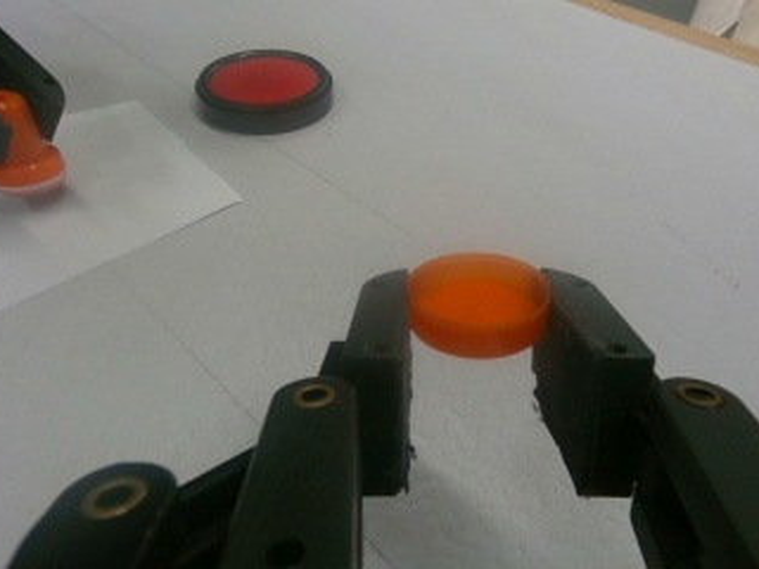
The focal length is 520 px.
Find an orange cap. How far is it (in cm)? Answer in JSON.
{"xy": [29, 174], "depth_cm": 19.0}
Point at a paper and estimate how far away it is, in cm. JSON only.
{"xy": [8, 243], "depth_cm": 19.2}
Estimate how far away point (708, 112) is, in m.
0.30
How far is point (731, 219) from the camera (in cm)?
23.0
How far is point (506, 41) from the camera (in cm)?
34.8
